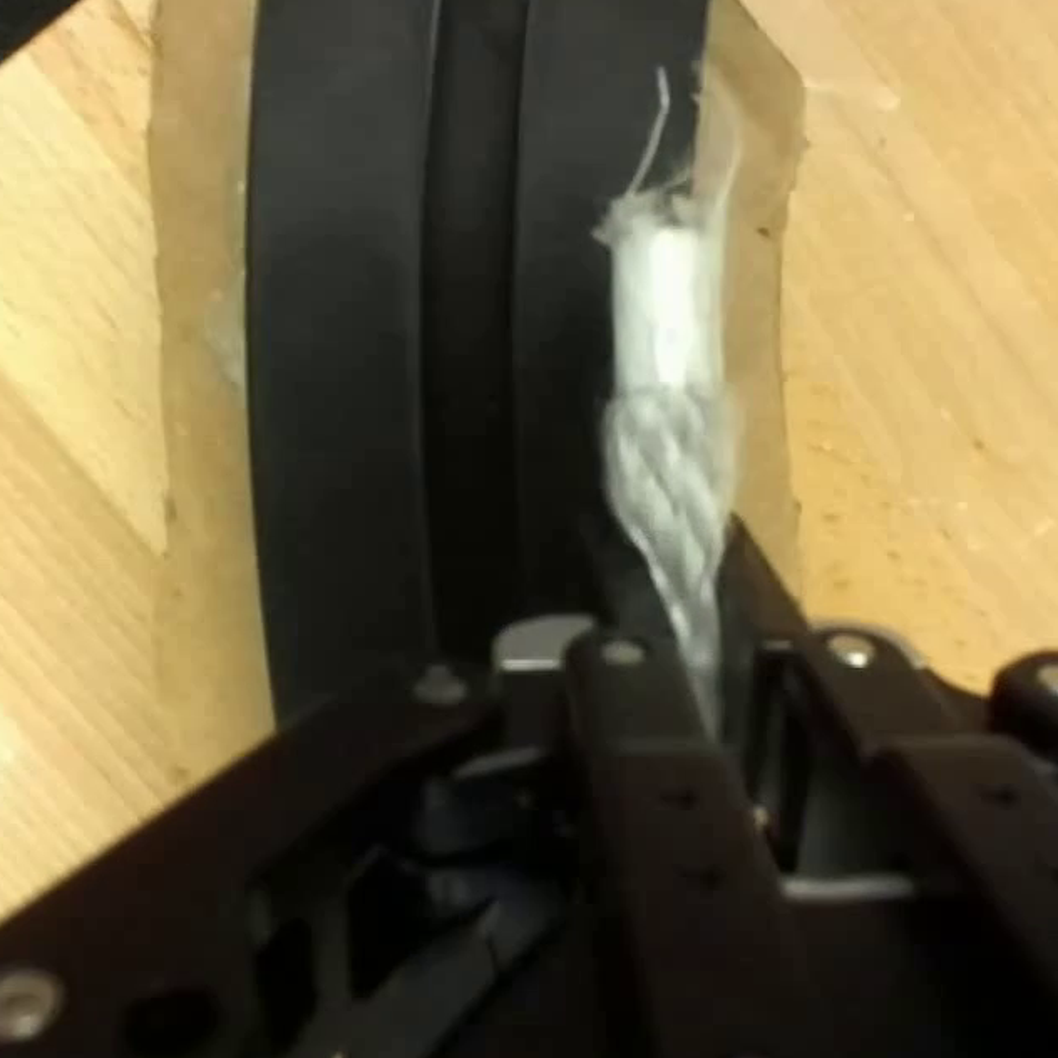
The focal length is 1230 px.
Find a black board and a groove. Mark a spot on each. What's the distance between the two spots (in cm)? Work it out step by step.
Black board: at (344, 288), depth ≈ 16.7 cm
Groove: at (472, 288), depth ≈ 17.1 cm
Difference across the image ≈ 1.8 cm
Depth difference = 17.1 - 16.7 = 0.4 cm
Total distance = √(difference across the image² + depth difference²) = √(1.8² + 0.4²) = 1.8 cm
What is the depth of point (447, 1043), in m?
0.082
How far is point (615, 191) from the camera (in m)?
0.168
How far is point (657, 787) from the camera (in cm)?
9.8
